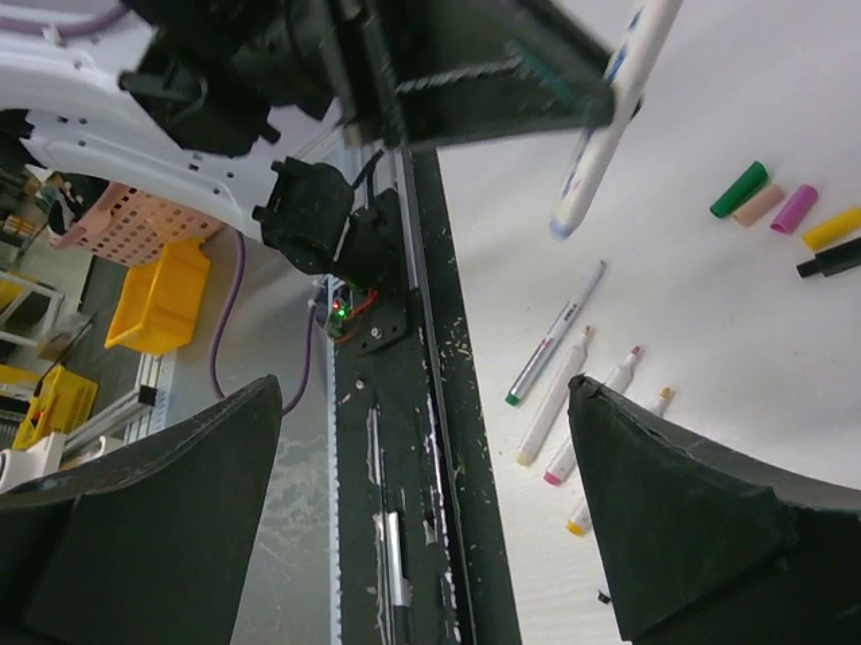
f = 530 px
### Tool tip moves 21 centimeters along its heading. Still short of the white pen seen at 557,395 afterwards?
no

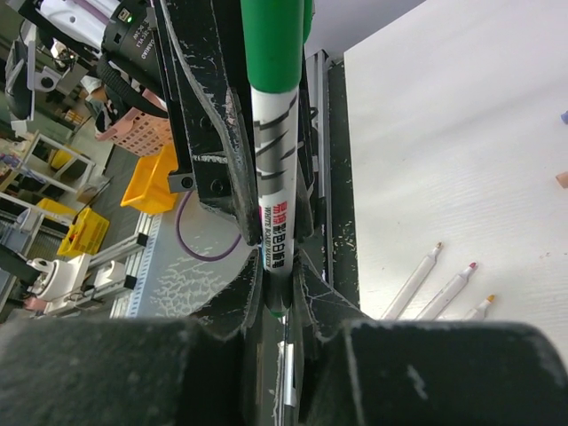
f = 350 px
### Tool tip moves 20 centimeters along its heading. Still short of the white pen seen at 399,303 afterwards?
no

